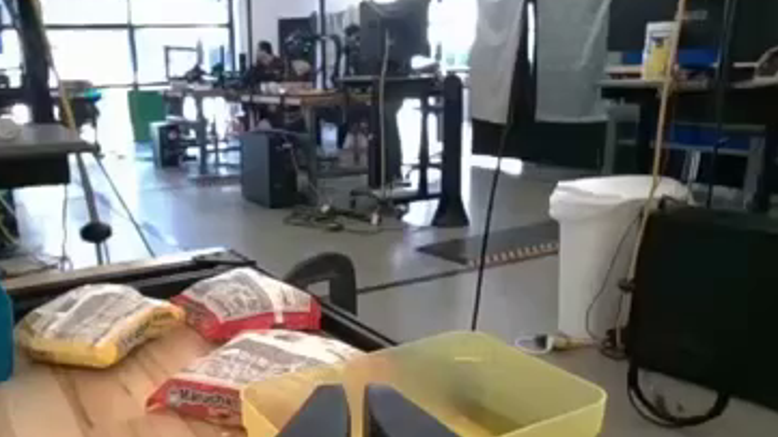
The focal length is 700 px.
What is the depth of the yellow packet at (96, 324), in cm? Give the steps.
Physical size ≈ 11.8 cm
Edge pixels: (32, 357), (150, 298)
Size in the image = sqrt((150 - 32)^2 + (357 - 298)^2) = 132 px
Distance = focal length * physical size / size in the image = 700 * 11.8 / 132 = 62.6 cm
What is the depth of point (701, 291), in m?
2.259
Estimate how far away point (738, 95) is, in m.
2.677
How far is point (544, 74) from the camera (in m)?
5.955
